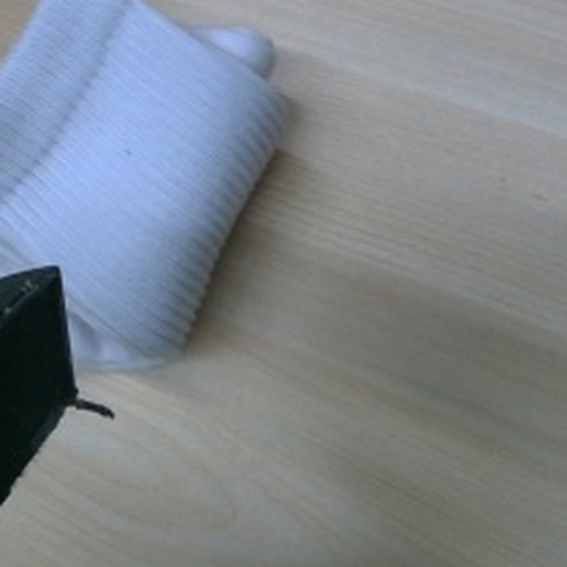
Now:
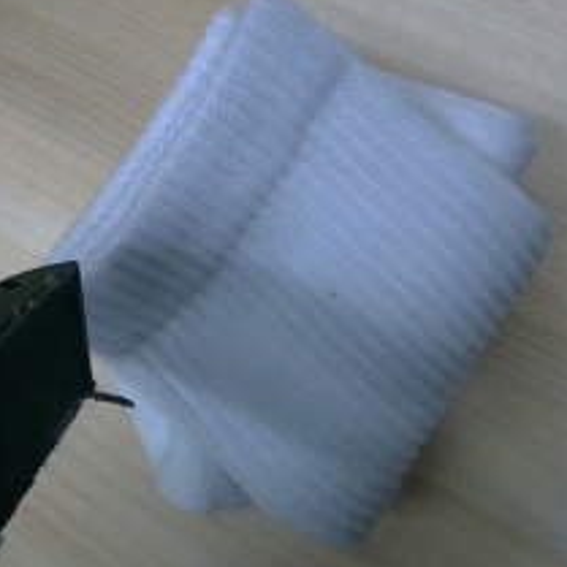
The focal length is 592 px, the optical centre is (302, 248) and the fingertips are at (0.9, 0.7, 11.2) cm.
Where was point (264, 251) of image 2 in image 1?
[84, 131]
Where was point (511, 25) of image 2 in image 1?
out of view
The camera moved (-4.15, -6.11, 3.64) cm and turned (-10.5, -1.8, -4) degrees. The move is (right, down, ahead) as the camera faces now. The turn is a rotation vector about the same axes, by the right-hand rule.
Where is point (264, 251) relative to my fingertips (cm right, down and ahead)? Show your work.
In image 1: (84, 131)
Lens distortion: small
Without the rotation = (84, 131) rotated by (10.5, 1.8, 4) degrees = (106, -1)
Parallax in y = -1 - 251 = -252 px
Pixels from centre = -1 - 248 = -249 px
Depth = (focal length · move down - pixels from centre · move ahead) / parallax = (592 · (-6.11) - (-249) · 3.64) / (-252) = (-3617.12 - (-906.36)) / (-252) = -2710.76 / (-252) = 10.8 cm
Right of the camera = (x - centre x) · depth / focal length = (264 - 302) · 10.8 / 592 = -0.7 cm
Down from the camera = (y - centre y) · depth / focal length = (251 - 248) · 10.8 / 592 = 0.1 cm
Offset = (right, down, depth) - fingertips = (-0.7, 0.1, 10.8) - (0.9, 0.7, 11.2) = (-1.6, -0.6, -0.4) cm
Between the fingers? yes
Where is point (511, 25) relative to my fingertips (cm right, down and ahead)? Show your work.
In image 1: out of view, so can't triangulate
Estimated depth ≈ 12.9 cm
Right of the camera = (x - centre x) · depth / focal length = (511 - 302) · 12.9 / 592 = 4.6 cm
Down from the camera = (y - centre y) · depth / focal length = (25 - 248) · 12.9 / 592 = -4.9 cm
Offset = (right, down, depth) - fingertips = (4.6, -4.9, 12.9) - (0.9, 0.7, 11.2) = (3.7, -5.6, 1.7) cm
Between the fingers? no
